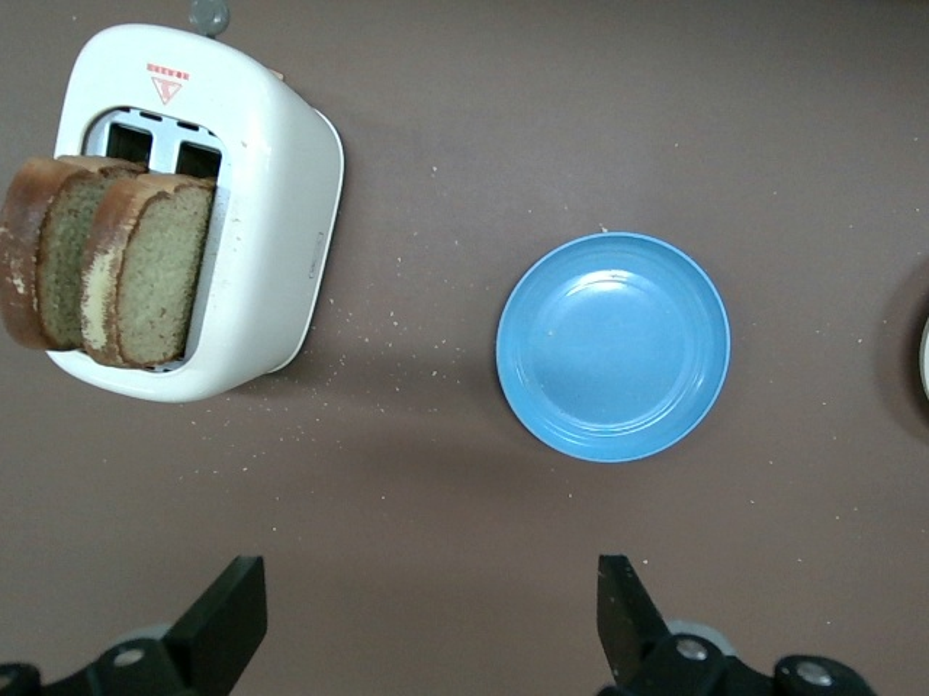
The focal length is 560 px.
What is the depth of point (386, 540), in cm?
53.2
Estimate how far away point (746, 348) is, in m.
0.502
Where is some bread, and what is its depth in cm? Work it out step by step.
Location: (52, 196)
Edge pixels: (17, 340), (84, 157)
Size in pixels = sqrt((84 - 17)**2 + (340 - 157)**2) = 195 px
Real size ~ 10.0 cm
Distance from the camera = focal length * real size / size in pixels = 560 * 10.0 / 195 = 28.7 cm
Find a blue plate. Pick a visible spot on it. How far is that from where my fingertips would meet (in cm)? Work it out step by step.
Where the fingertips would meet: pixel (434, 566), depth ~ 16.4 cm
Blue plate: pixel (614, 329), depth ~ 49.2 cm
Ahead = object depth - fingertip depth = 49.2 - 16.4 = 32.8 cm
Right of the fingertips ~ 13.7 cm
Down from the fingertips ~ -8.4 cm
Distance = sqrt(ahead**2 + right**2 + down**2) = sqrt(32.8**2 + 13.7**2 + (-8.4)**2) = 36.5 cm
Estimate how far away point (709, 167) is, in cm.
47.8
